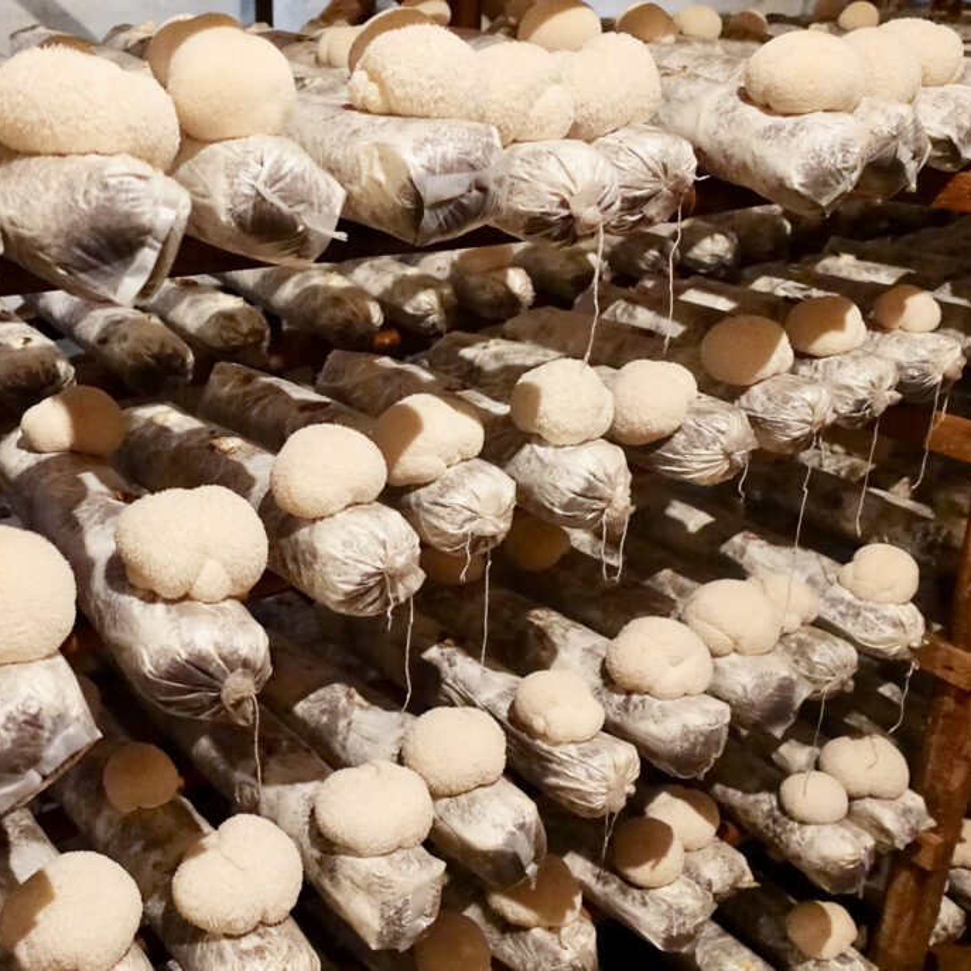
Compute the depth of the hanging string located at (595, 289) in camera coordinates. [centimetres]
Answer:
128.9
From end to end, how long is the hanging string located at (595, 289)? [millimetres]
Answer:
112
